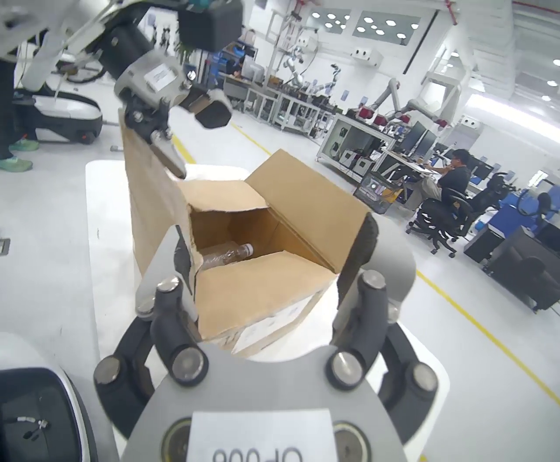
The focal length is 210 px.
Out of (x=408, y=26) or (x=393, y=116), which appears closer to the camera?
(x=393, y=116)

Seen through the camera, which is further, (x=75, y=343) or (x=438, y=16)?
(x=438, y=16)

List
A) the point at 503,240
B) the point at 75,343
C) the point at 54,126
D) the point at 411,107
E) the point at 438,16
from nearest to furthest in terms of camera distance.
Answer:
the point at 75,343 → the point at 54,126 → the point at 503,240 → the point at 411,107 → the point at 438,16

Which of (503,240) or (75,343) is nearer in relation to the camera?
(75,343)

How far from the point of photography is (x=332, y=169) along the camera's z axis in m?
3.615

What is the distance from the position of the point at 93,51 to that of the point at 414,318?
6.419ft

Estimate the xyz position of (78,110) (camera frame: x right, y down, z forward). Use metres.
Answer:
(-1.589, -0.869, 1.561)

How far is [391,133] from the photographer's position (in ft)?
11.106

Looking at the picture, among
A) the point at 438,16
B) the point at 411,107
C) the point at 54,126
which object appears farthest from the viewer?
the point at 438,16

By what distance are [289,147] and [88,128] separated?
2886mm

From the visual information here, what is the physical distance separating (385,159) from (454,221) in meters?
1.209

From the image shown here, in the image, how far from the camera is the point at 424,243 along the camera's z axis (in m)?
2.560

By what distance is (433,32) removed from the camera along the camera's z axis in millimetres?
4696

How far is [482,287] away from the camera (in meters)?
2.206

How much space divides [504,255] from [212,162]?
12.178 ft

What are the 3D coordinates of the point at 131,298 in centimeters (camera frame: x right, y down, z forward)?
(-26.5, 14.3, 36.9)

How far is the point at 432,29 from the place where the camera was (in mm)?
4717

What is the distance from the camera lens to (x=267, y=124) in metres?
4.723

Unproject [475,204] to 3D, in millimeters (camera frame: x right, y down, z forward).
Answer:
(2290, -176, 2294)

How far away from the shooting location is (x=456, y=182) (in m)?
2.723

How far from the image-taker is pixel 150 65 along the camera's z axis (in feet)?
0.729

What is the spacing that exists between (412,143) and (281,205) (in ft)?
10.311

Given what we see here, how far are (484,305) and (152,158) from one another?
9.603 feet
